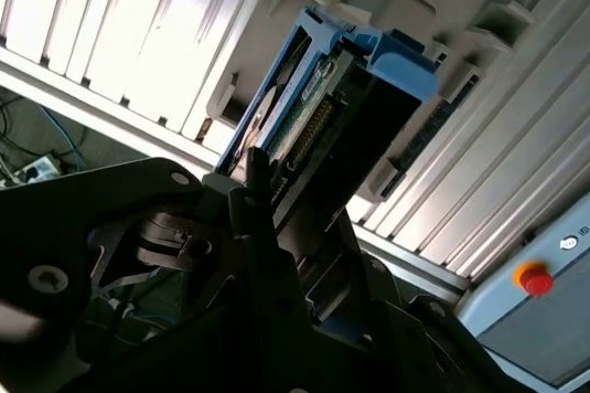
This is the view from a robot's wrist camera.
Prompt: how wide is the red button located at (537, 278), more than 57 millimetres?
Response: No

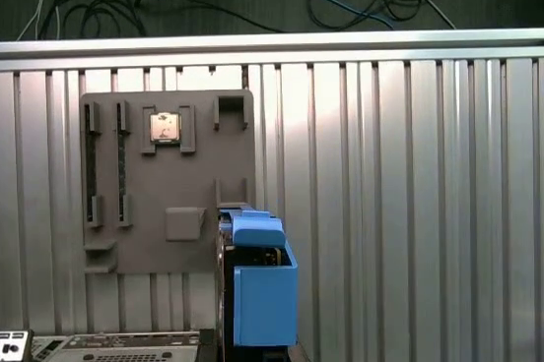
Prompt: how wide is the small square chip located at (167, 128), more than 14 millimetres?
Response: Yes

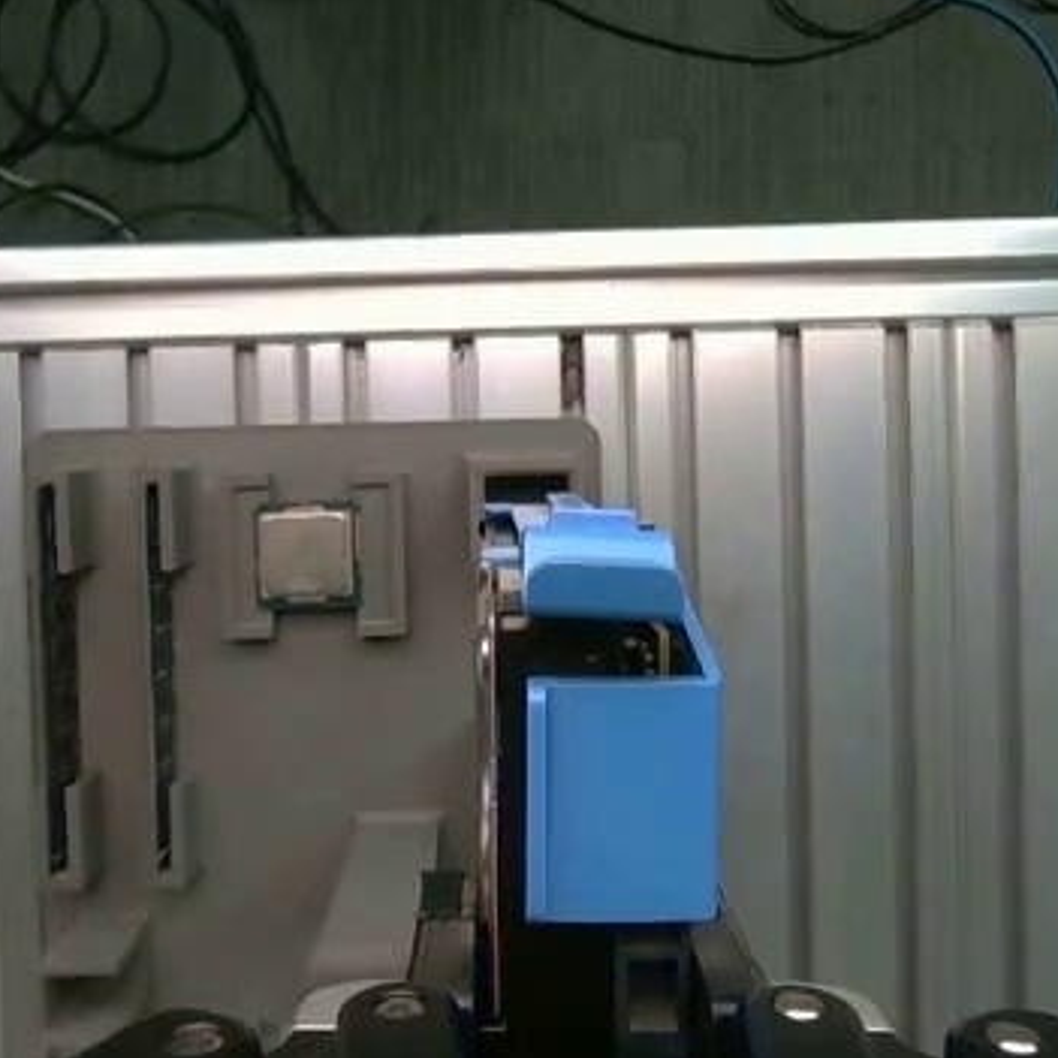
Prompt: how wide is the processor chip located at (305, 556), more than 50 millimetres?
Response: No

